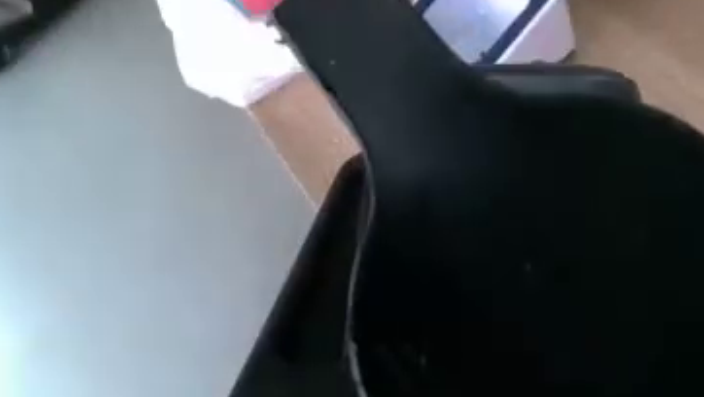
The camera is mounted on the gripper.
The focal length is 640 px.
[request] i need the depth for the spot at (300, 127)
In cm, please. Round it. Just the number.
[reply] 54
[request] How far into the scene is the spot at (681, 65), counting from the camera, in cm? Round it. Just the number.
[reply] 44
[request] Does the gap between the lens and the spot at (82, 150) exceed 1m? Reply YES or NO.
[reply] YES
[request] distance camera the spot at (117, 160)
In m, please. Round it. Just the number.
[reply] 1.77
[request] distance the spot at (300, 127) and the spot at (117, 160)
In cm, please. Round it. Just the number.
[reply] 135
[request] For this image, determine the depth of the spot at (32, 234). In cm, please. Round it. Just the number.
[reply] 173
